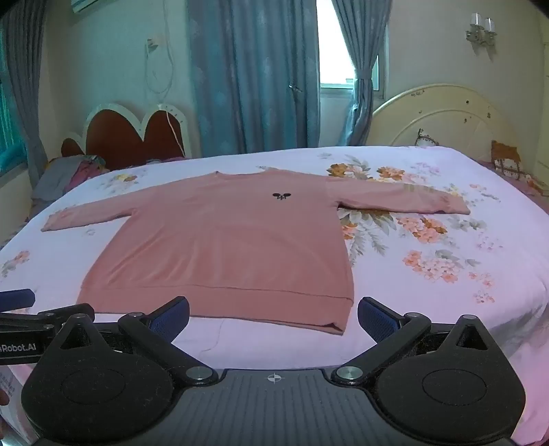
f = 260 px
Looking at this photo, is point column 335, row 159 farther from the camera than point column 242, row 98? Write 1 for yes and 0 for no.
0
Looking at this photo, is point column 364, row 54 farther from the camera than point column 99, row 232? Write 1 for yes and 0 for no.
1
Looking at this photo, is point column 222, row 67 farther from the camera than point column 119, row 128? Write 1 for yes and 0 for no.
0
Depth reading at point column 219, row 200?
0.65 m
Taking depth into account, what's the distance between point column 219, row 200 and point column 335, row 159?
0.46 m
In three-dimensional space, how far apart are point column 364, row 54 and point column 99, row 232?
1.78 m
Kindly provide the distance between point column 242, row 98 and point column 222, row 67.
0.27 m
